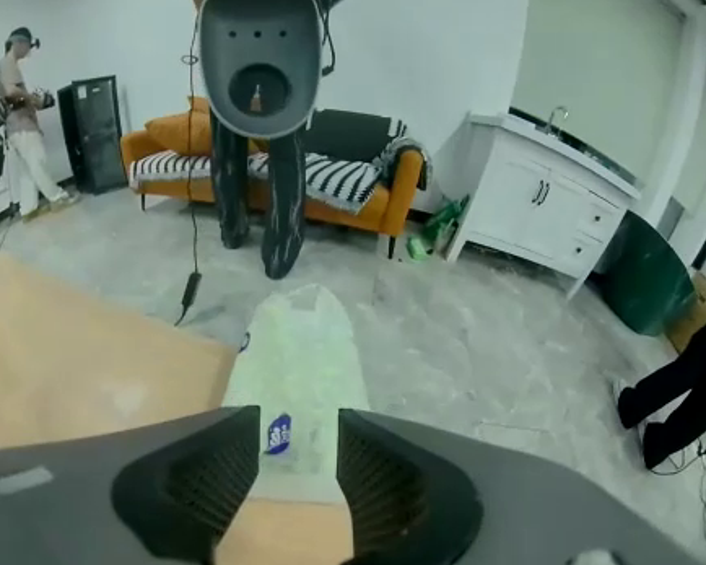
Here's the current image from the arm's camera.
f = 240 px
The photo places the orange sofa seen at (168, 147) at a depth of 96 centimetres.
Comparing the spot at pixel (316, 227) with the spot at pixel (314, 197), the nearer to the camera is the spot at pixel (314, 197).
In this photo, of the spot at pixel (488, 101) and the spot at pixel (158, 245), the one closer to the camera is the spot at pixel (158, 245).
